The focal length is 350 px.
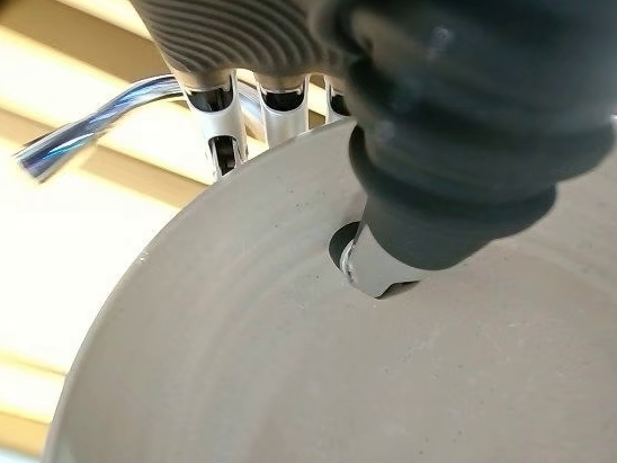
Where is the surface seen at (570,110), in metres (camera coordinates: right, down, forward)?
(0.036, -0.016, 0.048)

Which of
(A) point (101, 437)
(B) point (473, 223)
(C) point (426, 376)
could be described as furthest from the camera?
(C) point (426, 376)

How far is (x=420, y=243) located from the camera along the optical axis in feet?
0.237

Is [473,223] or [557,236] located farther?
[557,236]

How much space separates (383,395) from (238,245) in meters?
0.069

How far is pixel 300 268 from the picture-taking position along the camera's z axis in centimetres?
11.6

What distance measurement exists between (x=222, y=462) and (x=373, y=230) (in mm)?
86

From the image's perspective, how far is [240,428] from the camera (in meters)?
0.110

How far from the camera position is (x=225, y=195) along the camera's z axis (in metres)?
0.097

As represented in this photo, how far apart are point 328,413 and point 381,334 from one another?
31 millimetres

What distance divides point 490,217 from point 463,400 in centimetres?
8.1

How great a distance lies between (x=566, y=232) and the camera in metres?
0.112

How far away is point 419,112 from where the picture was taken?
0.056 metres

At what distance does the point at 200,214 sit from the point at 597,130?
8.6 centimetres

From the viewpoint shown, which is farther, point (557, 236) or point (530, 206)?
point (557, 236)

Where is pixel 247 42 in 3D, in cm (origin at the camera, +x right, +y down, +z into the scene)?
(-1.4, -4.2, 7.9)

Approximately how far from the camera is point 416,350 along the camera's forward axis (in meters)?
0.118

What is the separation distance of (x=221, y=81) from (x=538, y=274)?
0.121 m

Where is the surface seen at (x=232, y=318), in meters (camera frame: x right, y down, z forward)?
(-0.024, 0.028, 0.112)

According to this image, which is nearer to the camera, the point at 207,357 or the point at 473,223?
the point at 473,223

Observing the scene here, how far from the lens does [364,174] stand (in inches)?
2.80

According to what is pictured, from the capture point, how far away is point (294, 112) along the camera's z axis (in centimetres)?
13.4

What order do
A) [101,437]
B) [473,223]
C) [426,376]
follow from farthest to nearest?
1. [426,376]
2. [101,437]
3. [473,223]
